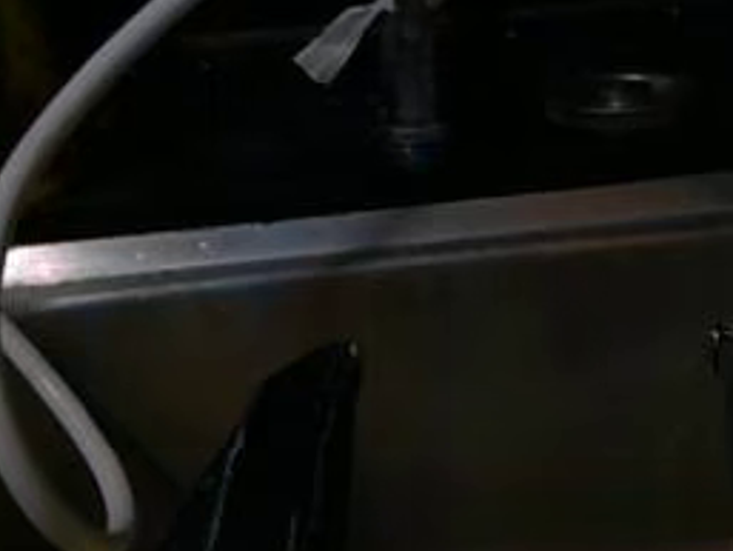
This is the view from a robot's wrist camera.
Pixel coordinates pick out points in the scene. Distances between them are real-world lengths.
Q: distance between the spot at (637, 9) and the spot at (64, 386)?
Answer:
~0.347 meters.
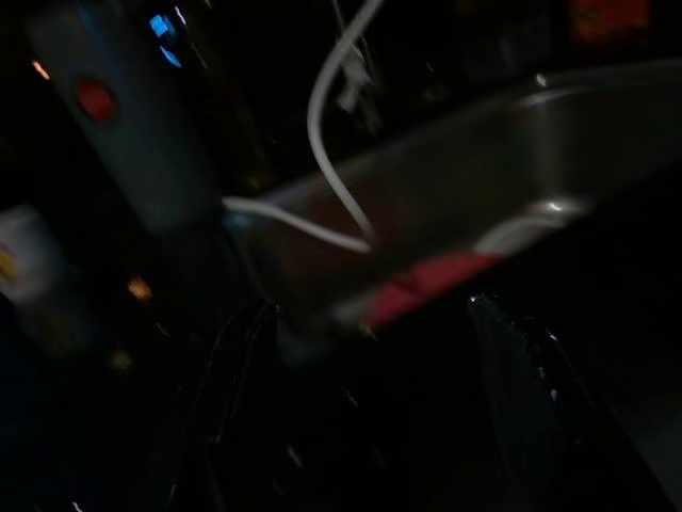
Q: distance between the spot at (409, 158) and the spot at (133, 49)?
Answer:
~0.361 meters.
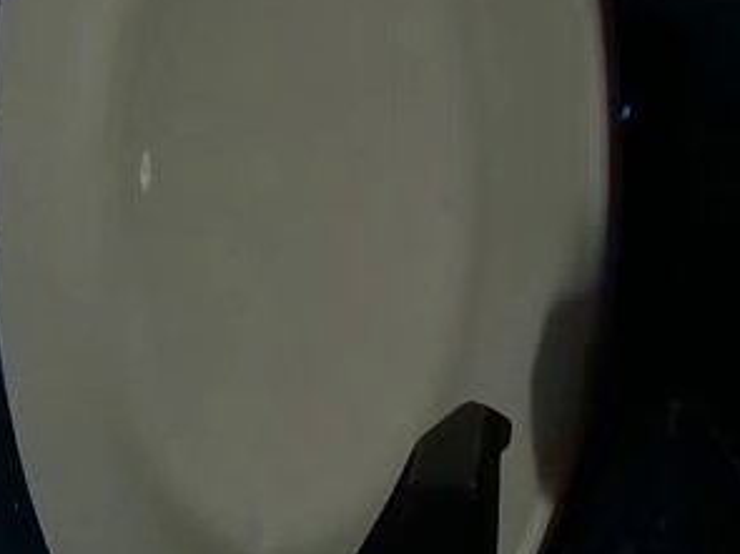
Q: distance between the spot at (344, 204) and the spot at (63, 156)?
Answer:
~0.110 meters.
